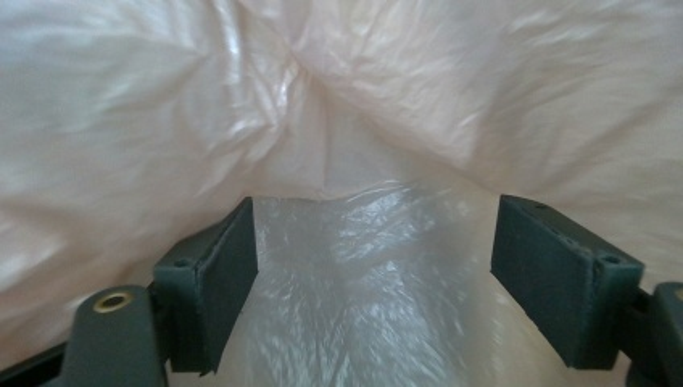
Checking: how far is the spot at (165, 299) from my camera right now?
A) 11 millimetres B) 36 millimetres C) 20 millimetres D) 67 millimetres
D)
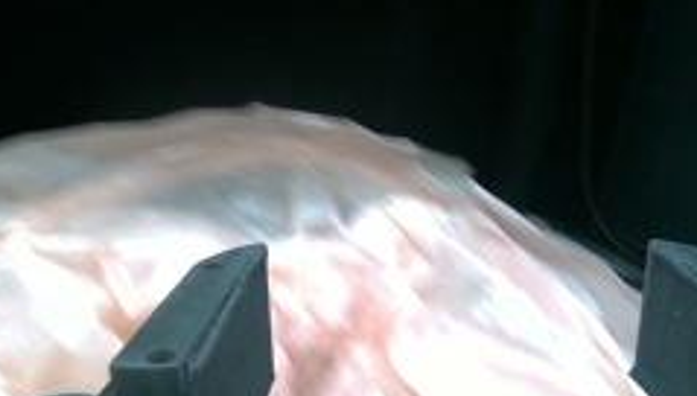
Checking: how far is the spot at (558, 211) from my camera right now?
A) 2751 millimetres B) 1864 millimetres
B)
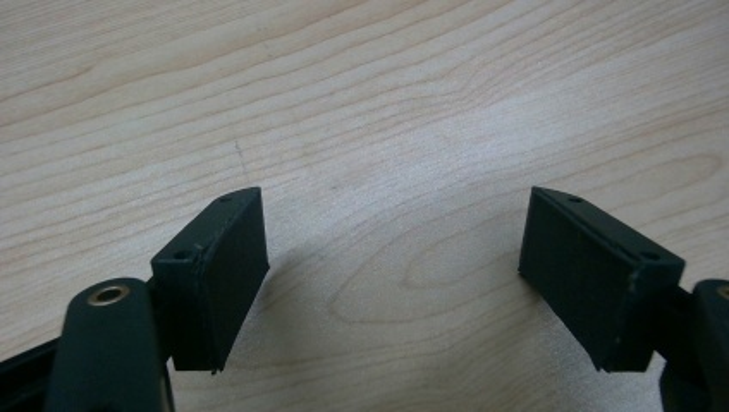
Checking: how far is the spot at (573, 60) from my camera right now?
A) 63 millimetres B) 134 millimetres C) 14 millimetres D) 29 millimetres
B)
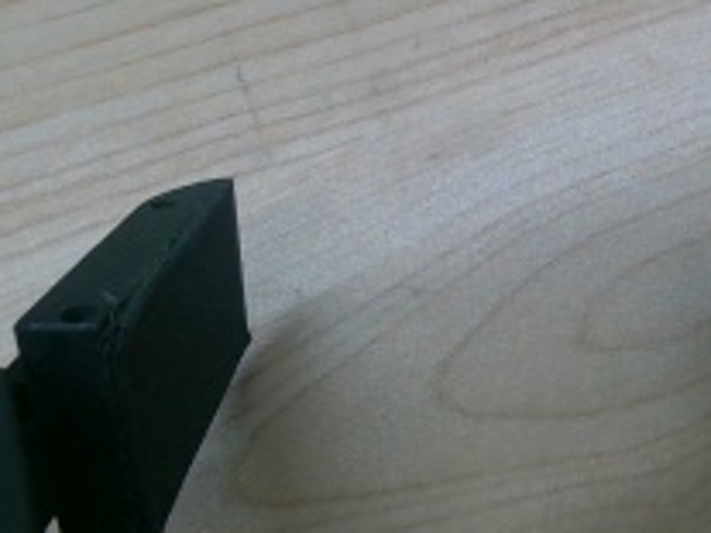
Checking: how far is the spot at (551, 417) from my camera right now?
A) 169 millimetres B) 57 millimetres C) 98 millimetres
C)
